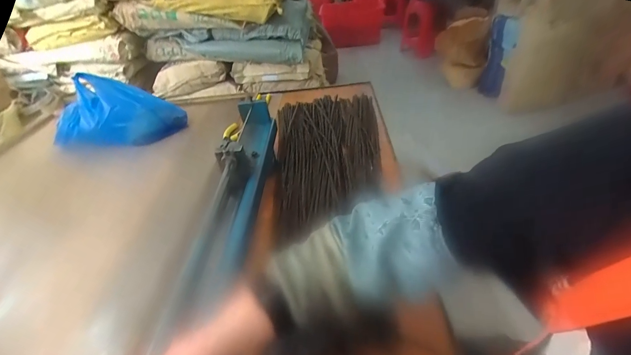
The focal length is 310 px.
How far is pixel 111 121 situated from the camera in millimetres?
876

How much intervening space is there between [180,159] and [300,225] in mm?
584

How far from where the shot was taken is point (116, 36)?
146.9cm

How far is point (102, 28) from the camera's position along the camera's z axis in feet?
4.690

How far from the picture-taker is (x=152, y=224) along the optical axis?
45.39 inches

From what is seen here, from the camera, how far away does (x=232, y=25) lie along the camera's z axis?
4.818ft

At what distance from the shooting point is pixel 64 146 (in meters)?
0.932

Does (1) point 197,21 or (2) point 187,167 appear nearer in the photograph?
(2) point 187,167

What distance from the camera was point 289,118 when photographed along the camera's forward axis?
0.962 meters

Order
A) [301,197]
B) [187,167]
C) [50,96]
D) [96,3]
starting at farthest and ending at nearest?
[50,96] > [96,3] > [187,167] > [301,197]

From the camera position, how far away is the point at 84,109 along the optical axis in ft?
2.889

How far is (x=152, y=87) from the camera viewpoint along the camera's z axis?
1.687 metres

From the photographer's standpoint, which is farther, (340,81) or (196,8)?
(340,81)

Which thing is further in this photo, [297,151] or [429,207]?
[297,151]

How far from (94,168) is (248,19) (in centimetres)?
91.7

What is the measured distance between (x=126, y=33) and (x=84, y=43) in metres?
0.204

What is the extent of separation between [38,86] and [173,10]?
2.790 ft

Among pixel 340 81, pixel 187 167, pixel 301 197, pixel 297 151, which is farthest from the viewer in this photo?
pixel 340 81

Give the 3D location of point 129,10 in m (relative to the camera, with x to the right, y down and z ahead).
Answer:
(-0.830, -0.748, 1.377)

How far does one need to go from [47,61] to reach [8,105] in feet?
0.892

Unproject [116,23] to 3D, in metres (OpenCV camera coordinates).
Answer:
(-0.929, -0.717, 1.440)

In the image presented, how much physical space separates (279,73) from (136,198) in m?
0.959

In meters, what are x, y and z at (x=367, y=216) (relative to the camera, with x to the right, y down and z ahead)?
(0.053, 0.040, 0.317)
